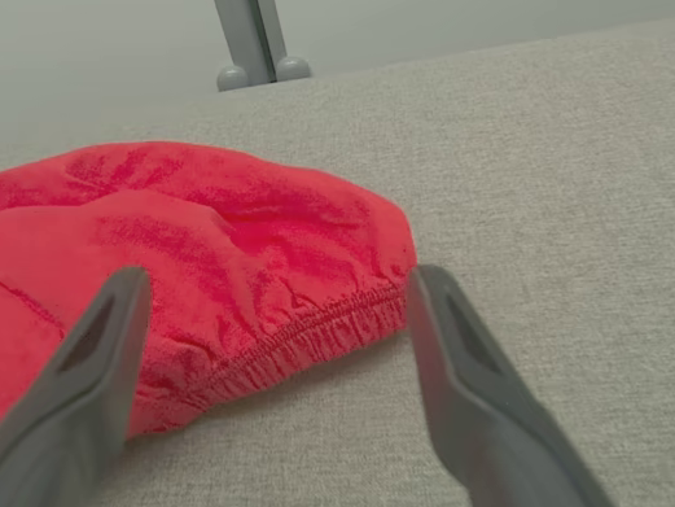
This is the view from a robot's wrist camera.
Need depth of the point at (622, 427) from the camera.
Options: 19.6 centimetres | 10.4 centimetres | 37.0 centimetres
19.6 centimetres
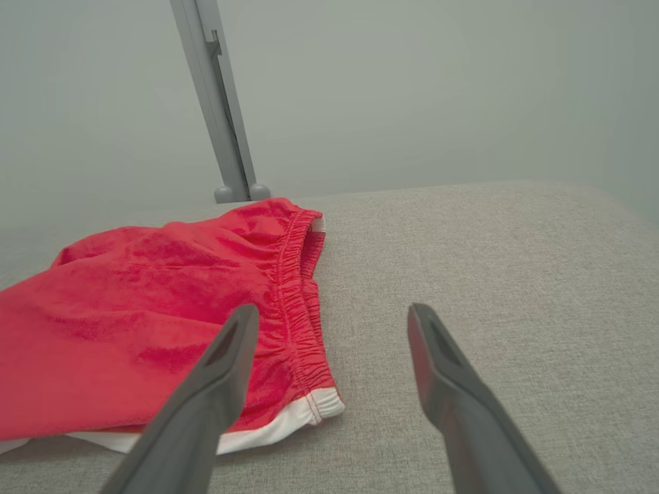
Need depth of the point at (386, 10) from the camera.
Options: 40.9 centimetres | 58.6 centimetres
58.6 centimetres
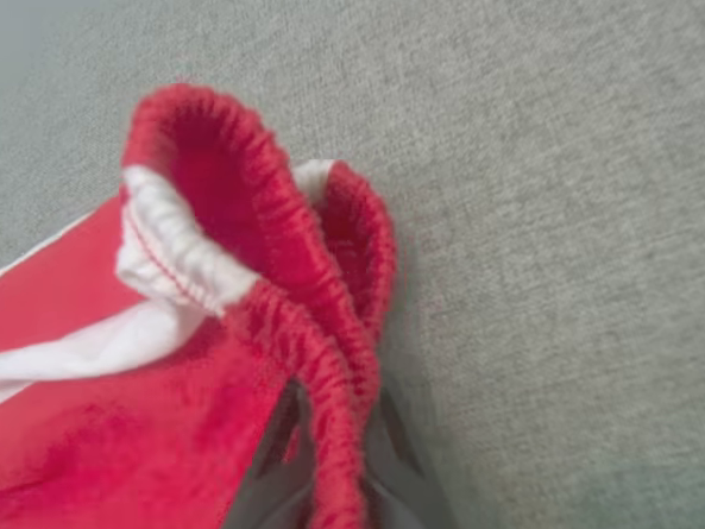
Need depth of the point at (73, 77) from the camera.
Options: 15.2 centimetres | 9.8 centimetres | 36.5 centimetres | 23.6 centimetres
23.6 centimetres
